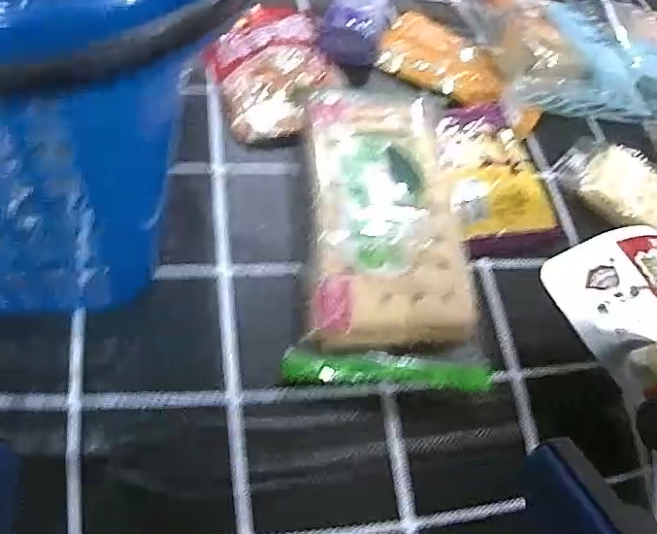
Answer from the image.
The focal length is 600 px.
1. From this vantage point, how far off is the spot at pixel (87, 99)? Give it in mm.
105 mm
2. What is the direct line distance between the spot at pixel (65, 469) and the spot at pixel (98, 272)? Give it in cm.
6.1 cm
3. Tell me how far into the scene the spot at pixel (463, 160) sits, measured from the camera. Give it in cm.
24.4 cm
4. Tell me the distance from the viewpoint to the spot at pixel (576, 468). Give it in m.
0.091 m
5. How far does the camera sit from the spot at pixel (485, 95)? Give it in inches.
11.0 in
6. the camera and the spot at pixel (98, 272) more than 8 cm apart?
yes
